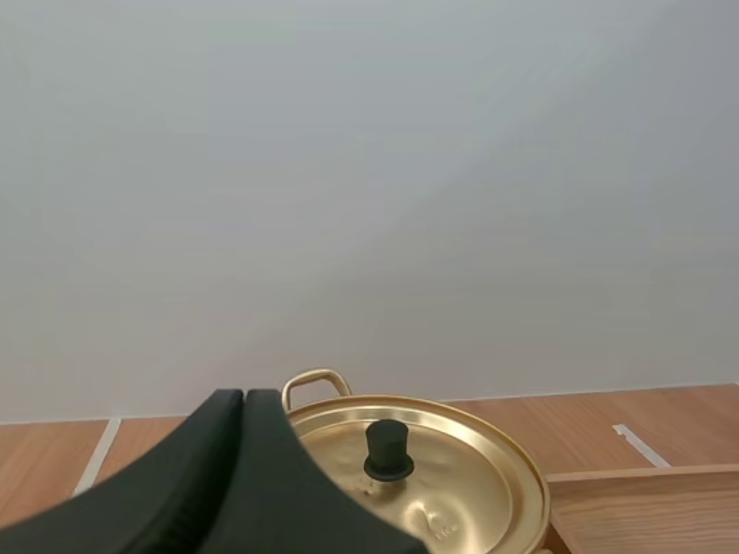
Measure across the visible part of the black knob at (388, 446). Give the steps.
Physical span ≈ 3.2 cm
Edges: (388, 420), (388, 481)
Apparent span = 481 - 420 = 61 px
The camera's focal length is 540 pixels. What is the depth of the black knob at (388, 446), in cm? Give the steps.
Distance from the camera = focal length × physical span / apparent span = 540 × 3.2 / 61 = 28.3 cm
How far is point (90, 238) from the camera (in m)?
0.45
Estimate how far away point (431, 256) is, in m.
0.47
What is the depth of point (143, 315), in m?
0.47
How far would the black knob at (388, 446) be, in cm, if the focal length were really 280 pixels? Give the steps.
Distance from the camera = focal length × physical span / apparent span = 280 × 3.2 / 61 = 14.7 cm
